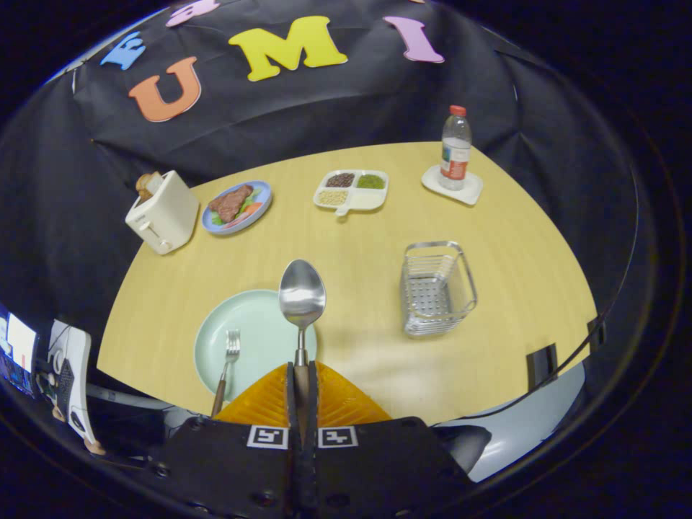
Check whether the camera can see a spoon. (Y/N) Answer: Y.
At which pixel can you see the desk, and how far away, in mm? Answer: [362, 244], 414 millimeters
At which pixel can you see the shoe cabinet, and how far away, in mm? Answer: I can't tell, because I don't see any shoe cabinet.
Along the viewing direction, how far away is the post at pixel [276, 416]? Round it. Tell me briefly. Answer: I don't see the post anywhere in the frame.
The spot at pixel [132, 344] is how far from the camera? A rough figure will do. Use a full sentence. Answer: From where the picture was taken, the spot at pixel [132, 344] is about 304 millimeters away.
